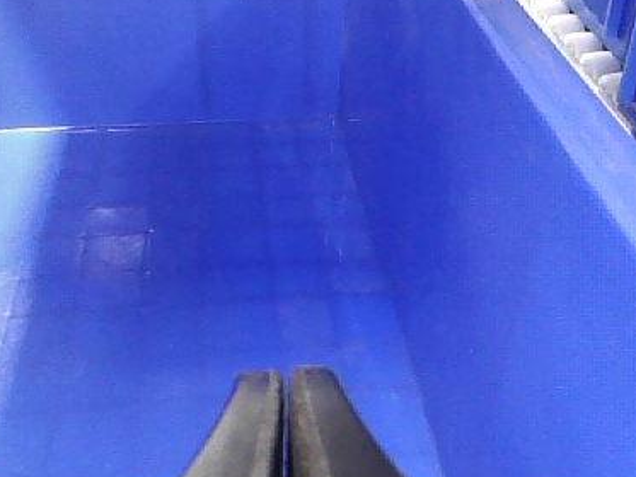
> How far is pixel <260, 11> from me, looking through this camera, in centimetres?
Maybe 51.1 cm.
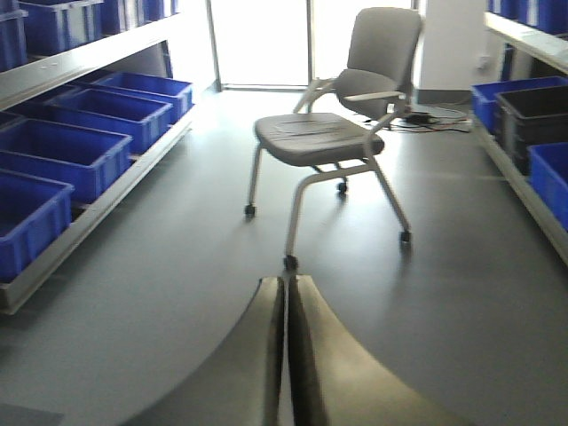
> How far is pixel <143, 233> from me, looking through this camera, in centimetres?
Maybe 190.3 cm.
